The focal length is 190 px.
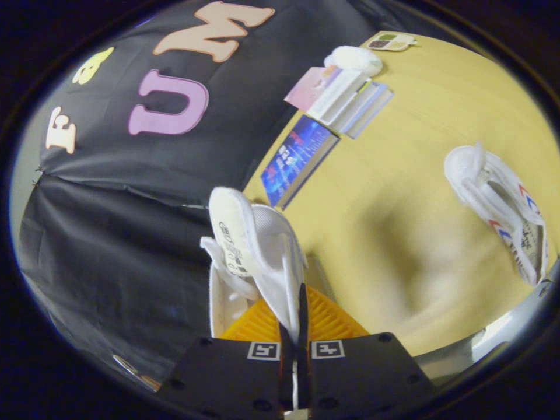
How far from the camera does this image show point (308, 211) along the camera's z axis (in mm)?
452

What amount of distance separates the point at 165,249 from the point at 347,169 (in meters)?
0.763

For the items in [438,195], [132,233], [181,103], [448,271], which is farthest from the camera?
[132,233]

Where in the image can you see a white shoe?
[500,204]

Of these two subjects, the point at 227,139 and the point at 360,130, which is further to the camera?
the point at 227,139

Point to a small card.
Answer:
(390, 41)

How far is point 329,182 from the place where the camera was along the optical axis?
417 mm

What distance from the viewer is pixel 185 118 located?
0.596 m

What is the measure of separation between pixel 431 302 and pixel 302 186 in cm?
41.5

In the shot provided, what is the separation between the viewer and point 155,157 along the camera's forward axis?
2.196ft

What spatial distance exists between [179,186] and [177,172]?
0.270ft

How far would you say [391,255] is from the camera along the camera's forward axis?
26.4cm

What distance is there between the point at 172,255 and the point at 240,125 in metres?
0.669

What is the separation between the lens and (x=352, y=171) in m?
0.372

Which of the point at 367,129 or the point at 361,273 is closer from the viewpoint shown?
the point at 361,273

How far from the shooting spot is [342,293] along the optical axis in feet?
1.047

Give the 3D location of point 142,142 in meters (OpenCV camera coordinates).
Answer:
(-0.574, -0.326, 0.591)

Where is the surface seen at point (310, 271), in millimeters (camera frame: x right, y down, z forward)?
(58, 139, 355)

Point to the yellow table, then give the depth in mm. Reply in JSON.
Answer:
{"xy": [418, 175], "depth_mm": 252}

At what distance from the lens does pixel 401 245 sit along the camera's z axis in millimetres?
255

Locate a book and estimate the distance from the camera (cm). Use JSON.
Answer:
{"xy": [296, 160], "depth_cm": 47.6}
